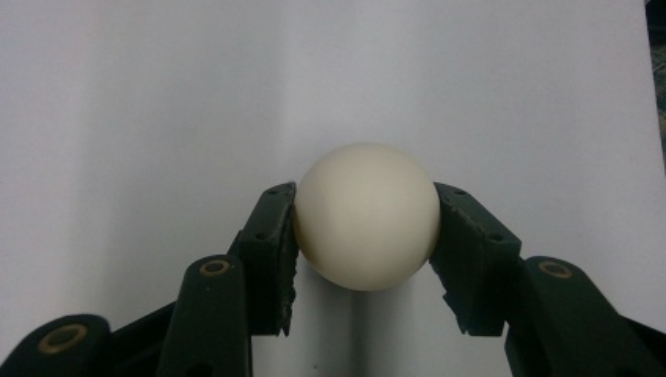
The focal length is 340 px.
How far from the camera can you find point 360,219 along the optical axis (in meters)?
0.07

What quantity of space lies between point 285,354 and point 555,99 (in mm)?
140

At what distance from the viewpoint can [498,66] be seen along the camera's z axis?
0.13 metres

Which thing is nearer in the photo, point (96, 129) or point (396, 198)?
point (396, 198)

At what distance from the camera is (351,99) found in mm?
133

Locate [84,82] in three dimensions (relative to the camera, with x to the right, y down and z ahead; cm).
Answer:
(-9.9, -4.2, 13.4)

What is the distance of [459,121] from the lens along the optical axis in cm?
13.1

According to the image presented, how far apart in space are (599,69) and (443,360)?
12.8 cm

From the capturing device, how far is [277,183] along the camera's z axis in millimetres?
128

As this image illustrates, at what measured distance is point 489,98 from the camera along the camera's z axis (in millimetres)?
133

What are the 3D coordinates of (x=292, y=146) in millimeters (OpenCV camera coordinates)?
(-15, -16, 130)

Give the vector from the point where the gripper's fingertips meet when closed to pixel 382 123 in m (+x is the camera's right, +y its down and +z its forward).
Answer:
(0.009, -0.033, 0.018)

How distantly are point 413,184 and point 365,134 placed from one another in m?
0.06

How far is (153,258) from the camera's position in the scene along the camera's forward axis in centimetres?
12.5

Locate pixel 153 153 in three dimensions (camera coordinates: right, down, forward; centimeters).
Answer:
(-6.9, -1.4, 13.0)

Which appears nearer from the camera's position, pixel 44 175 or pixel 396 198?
pixel 396 198

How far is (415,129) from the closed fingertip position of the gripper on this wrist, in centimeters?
4.1

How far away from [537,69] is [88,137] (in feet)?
0.58

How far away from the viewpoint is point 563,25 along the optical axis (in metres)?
0.14

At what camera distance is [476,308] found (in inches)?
2.67

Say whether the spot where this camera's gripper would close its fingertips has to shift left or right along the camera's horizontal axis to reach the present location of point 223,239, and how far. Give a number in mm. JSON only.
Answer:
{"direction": "left", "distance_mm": 50}

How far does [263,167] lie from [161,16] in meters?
0.08

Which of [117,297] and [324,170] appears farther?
[117,297]

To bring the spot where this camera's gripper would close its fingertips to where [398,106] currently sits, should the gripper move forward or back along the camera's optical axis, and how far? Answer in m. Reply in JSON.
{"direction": "forward", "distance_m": 0.019}

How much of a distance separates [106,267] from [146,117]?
0.06m
